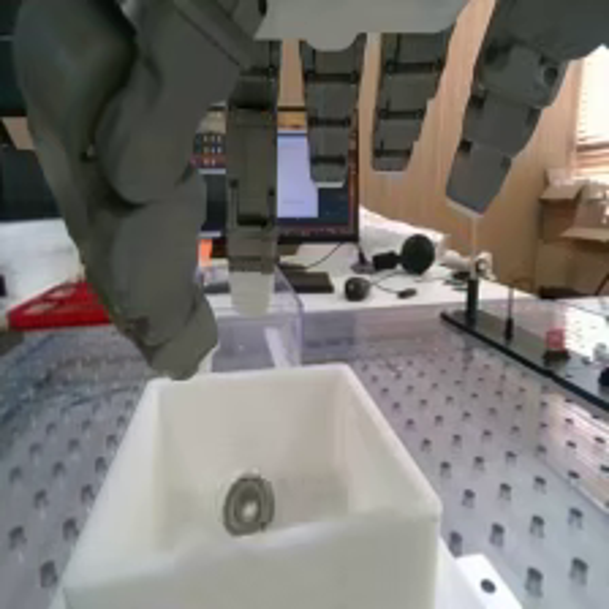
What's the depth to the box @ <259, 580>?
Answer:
109 mm
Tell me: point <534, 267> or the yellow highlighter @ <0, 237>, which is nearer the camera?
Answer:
not visible
